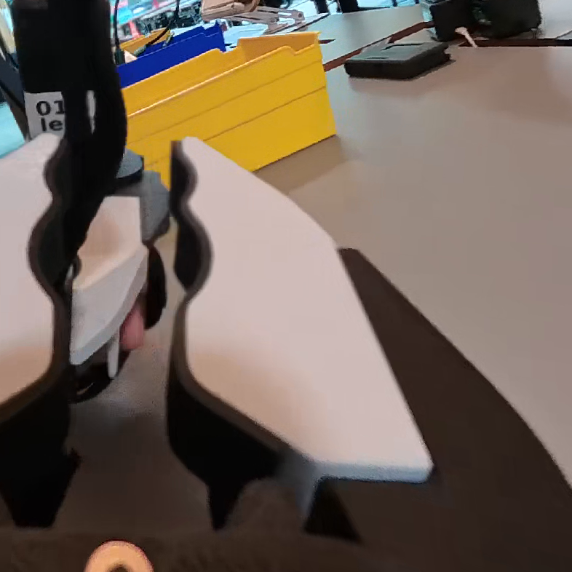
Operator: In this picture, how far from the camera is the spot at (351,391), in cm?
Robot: It's 8.1 centimeters away.
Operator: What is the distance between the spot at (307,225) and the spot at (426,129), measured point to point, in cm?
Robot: Around 46.3 centimeters, point to point.
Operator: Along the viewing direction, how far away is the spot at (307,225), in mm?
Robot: It's 105 millimeters away.
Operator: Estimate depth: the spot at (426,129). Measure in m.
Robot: Around 0.536 meters.
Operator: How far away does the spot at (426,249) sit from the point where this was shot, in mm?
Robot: Roughly 372 millimeters.
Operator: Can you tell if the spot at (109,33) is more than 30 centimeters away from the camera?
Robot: No.
